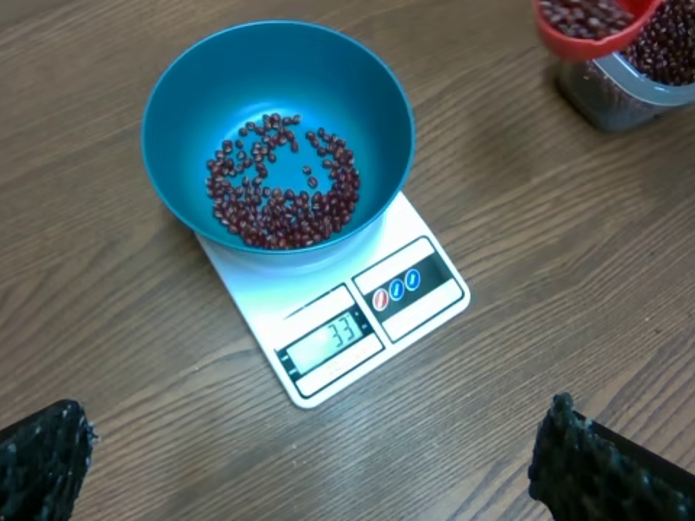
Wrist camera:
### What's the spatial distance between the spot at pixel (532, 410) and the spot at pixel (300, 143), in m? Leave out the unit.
0.258

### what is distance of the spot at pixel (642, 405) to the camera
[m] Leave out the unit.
0.354

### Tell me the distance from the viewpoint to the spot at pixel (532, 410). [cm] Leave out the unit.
34.4

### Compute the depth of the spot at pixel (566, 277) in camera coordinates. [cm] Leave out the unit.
38.3

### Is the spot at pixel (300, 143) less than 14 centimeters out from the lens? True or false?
false

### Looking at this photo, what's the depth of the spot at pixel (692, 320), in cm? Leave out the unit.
38.0

